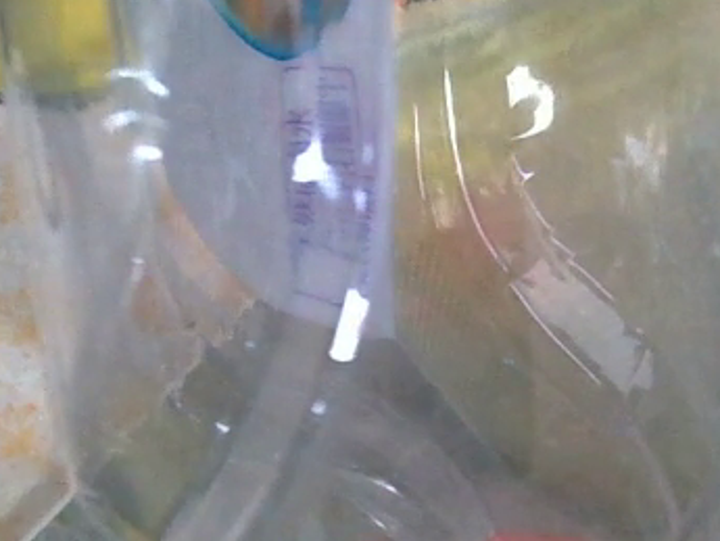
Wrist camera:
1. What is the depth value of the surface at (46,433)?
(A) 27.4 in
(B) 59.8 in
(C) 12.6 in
(A)
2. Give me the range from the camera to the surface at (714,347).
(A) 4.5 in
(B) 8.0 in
(B)
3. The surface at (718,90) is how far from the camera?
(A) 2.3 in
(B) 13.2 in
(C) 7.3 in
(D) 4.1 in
(C)
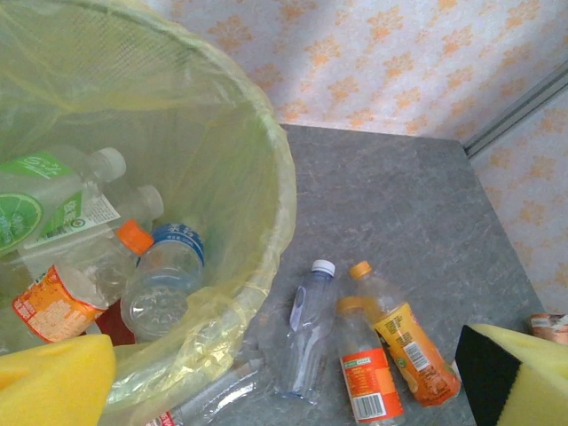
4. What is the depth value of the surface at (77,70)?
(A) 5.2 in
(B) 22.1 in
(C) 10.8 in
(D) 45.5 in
(C)
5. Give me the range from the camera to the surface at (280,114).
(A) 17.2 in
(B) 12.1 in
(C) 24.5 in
(C)
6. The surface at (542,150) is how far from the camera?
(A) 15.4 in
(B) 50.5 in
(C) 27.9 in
(C)
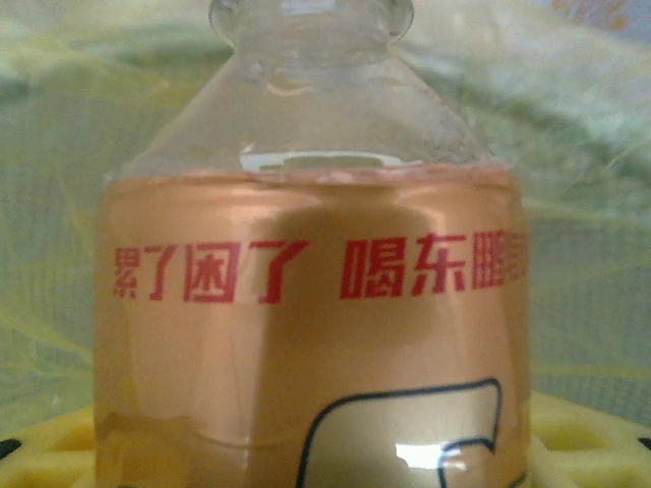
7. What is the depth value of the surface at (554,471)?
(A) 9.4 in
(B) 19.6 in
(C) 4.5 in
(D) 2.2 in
(D)
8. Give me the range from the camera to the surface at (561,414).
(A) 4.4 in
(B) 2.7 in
(B)
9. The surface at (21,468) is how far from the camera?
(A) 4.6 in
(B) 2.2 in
(B)
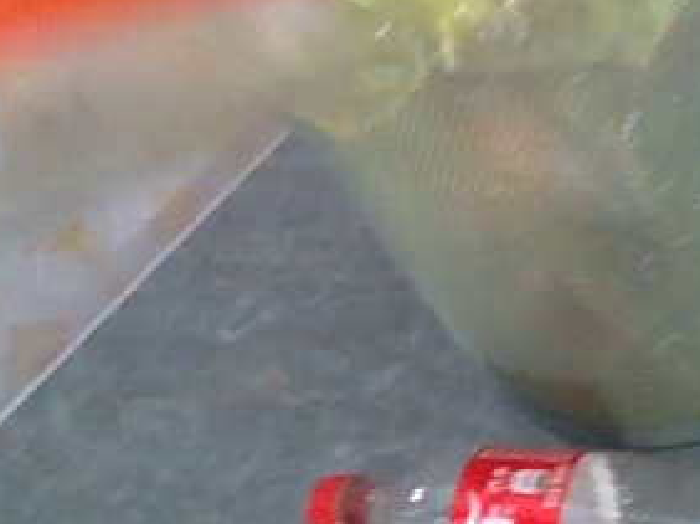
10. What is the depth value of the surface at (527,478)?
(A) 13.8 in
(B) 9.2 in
(A)
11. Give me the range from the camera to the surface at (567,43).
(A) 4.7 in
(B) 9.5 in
(B)
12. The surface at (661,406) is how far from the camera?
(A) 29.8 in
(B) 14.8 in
(B)
